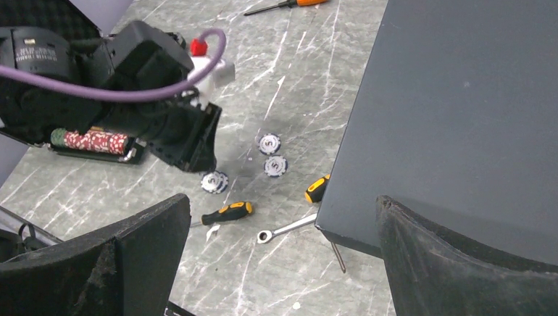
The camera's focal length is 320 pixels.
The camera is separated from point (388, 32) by 8 inches.
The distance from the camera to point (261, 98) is 23 inches.
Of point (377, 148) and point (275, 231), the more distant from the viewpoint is point (275, 231).
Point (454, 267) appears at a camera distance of 3 inches.
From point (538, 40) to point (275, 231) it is 15 inches.
